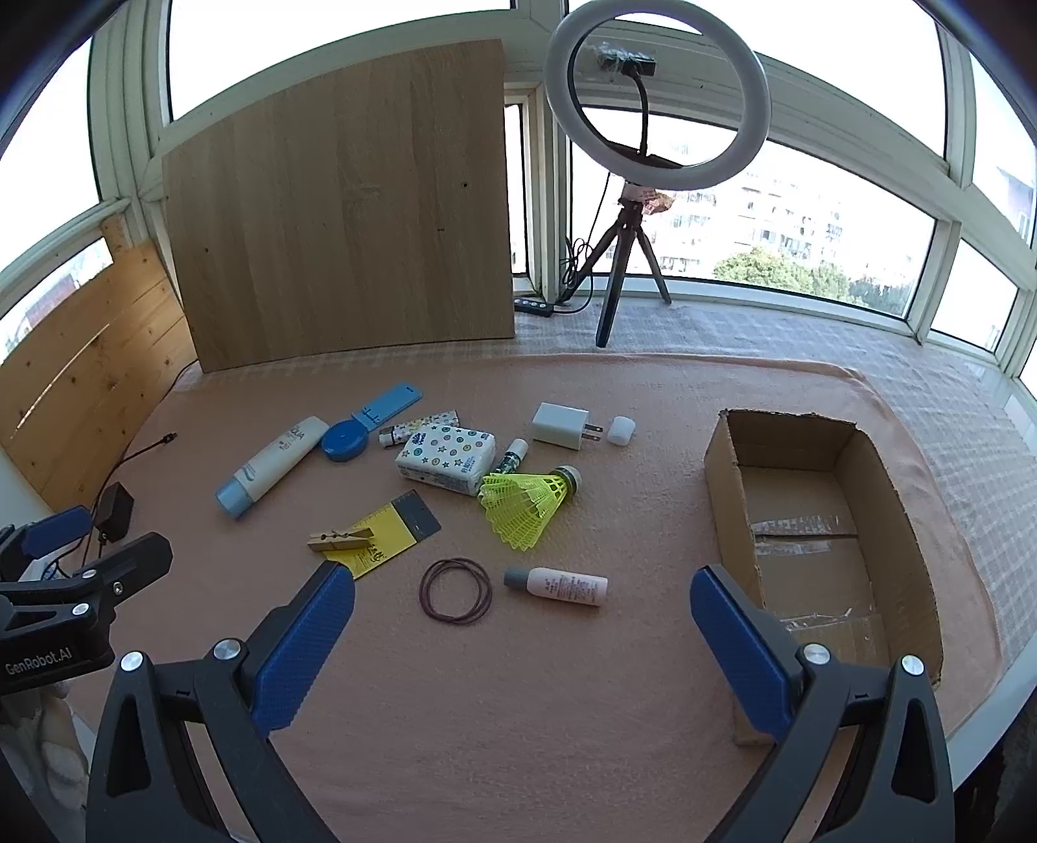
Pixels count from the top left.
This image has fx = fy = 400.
### Going left to right through the image, is the ribbed neon-yellow plastic shuttlecock the first of the glossy white sunscreen tube and the ribbed neon-yellow plastic shuttlecock you would count?
no

### A box must be placed so both the shiny-wrapped star-print tissue pack and the glossy white sunscreen tube are to its left in the image. Which one should it sit just beside, the glossy white sunscreen tube or the shiny-wrapped star-print tissue pack?
the shiny-wrapped star-print tissue pack

### If the bare-wood clothespin and the ribbed neon-yellow plastic shuttlecock traded places in a tray, with the bare-wood clothespin moving to where the ribbed neon-yellow plastic shuttlecock is, which way in the image would the bare-wood clothespin move, right or left?
right

